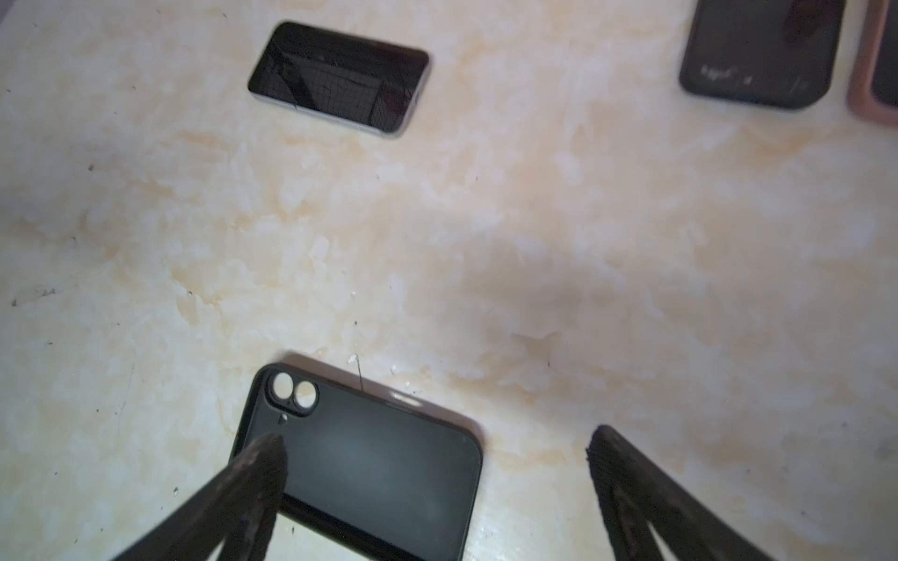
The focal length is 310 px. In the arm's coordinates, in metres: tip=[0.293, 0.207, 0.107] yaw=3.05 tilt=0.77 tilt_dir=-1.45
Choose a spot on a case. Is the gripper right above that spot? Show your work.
Case: at (384, 471)
Where the gripper would land: (465, 405)
Error right in the picture ≈ -0.048 m
Error up in the picture ≈ -0.035 m
Picture right, in the arm's axes = (cos(yaw), sin(yaw)) = (cos(3.05), sin(3.05)) = (-0.996, 0.091)
Picture up, in the arm's axes = (-sin(yaw), cos(yaw)) = (-0.091, -0.996)
Move = error right * picture right + error up * picture up = -0.048 * (-0.996, 0.091) + (-0.035) * (-0.091, -0.996) = (0.051, 0.030) m
New position = tip + move = (0.293, 0.207) + (0.051, 0.030) = (0.344, 0.237) m
Length of the move = sqrt(0.051^2 + 0.030^2) = 0.059 m
Lined up (within 0.02 m)? 0.059 >= 0.02, so no
